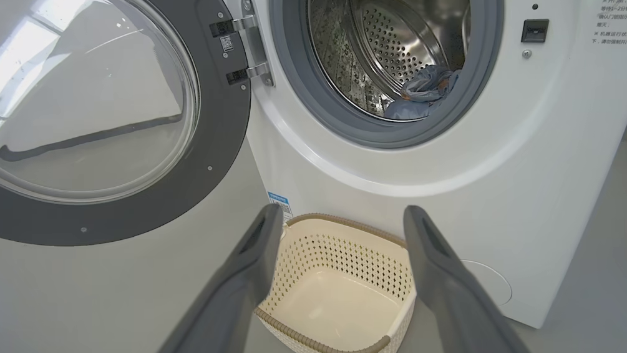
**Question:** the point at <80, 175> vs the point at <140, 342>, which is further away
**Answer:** the point at <140, 342>

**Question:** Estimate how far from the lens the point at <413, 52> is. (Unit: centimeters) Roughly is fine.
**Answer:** 67 centimetres

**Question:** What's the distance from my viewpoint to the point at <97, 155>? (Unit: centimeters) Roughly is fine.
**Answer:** 42 centimetres

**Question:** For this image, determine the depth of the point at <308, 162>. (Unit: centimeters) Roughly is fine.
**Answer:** 57 centimetres

